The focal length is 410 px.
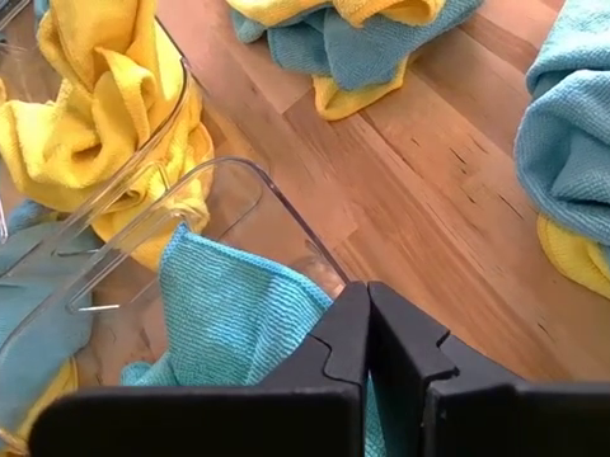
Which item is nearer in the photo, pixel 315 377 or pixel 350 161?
pixel 315 377

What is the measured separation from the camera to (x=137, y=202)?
0.299 metres

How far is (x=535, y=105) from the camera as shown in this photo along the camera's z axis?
0.194 meters

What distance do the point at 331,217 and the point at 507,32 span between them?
0.169m

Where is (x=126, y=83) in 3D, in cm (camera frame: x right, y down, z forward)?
(-10.9, -8.9, 25.8)

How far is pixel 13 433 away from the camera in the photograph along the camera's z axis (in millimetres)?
286

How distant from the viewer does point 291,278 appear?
186mm

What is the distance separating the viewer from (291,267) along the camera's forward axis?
0.901 feet

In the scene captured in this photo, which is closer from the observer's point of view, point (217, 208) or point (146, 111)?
point (146, 111)

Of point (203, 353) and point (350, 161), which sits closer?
point (203, 353)

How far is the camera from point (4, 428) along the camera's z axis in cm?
28.1

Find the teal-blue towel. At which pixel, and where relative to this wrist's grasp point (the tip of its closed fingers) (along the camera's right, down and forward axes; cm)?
(223, 316), offset (-5.6, 2.2, 8.6)

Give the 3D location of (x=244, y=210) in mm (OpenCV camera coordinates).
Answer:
(-44, -14, 307)

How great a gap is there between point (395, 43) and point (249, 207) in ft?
0.487

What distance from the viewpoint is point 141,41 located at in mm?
284

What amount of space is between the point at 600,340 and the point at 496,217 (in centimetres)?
8.0

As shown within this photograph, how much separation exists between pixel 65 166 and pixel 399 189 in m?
0.214

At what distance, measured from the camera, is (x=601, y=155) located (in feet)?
0.570
